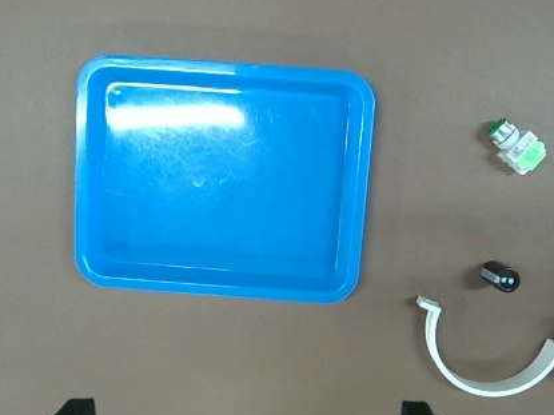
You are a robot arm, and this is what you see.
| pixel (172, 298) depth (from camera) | 25 in |
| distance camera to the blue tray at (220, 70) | 23 in |
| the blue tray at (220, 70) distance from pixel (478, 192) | 13 in |
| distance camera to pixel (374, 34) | 23 in |
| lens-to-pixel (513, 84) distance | 23 in |
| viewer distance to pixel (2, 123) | 24 in |
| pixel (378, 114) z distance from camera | 24 in |
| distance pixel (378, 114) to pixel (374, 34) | 4 in |
